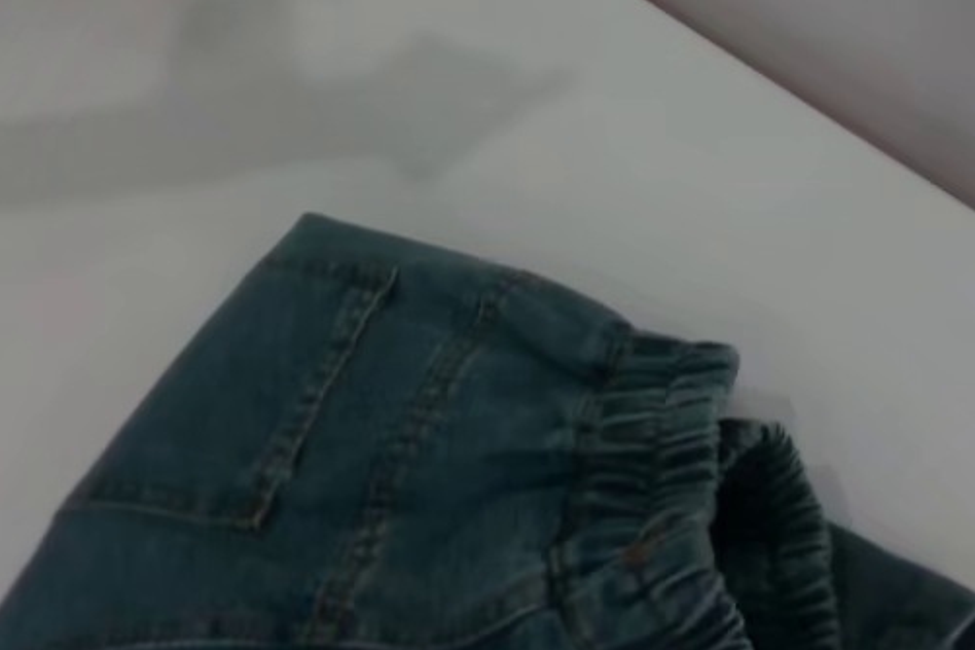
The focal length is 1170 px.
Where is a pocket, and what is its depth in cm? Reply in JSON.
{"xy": [207, 452], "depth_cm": 39.1}
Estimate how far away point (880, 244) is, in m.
0.461
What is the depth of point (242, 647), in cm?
34.6
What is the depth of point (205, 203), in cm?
51.3
